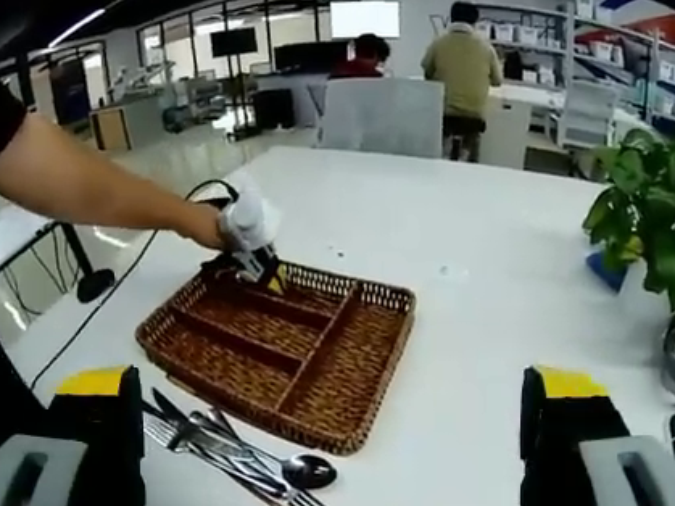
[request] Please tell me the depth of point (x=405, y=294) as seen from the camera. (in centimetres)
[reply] Around 50.4 cm.
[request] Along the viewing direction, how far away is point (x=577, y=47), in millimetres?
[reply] Around 3370 mm.
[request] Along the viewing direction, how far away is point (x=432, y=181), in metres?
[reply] Around 0.943 m.
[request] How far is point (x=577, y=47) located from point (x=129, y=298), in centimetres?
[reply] Around 569.2 cm.
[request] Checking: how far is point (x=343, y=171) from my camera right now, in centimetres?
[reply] Around 102.8 cm.
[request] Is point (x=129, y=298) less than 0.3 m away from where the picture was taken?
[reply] No.
